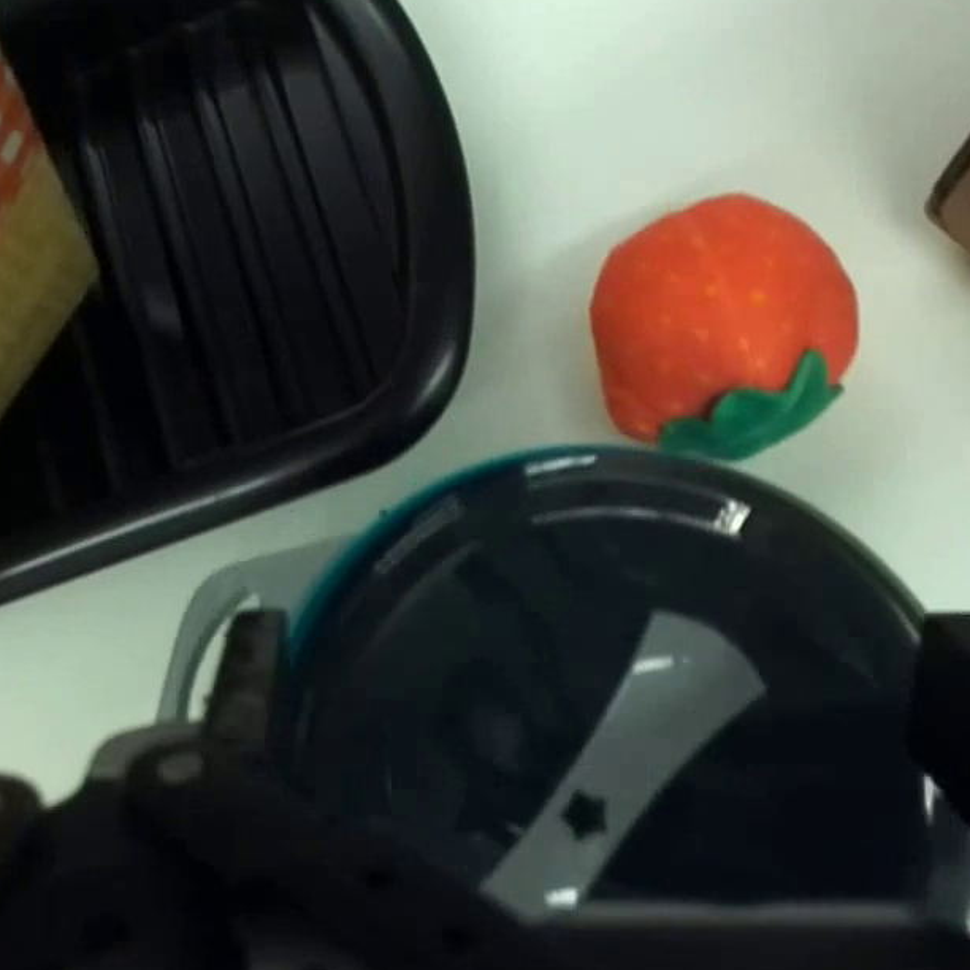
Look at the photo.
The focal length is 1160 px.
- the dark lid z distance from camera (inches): 7.1
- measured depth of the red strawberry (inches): 9.1
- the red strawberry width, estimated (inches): 2.2
